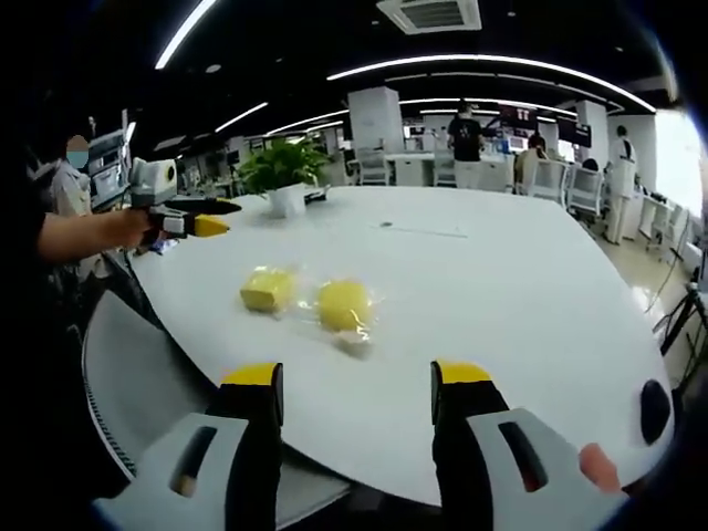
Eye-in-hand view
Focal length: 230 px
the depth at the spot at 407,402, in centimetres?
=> 21.6 centimetres
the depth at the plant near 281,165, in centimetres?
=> 78.2 centimetres
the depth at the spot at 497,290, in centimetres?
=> 35.2 centimetres
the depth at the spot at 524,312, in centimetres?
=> 29.2 centimetres
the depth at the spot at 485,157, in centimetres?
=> 262.2 centimetres
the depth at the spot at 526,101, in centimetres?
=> 376.8 centimetres
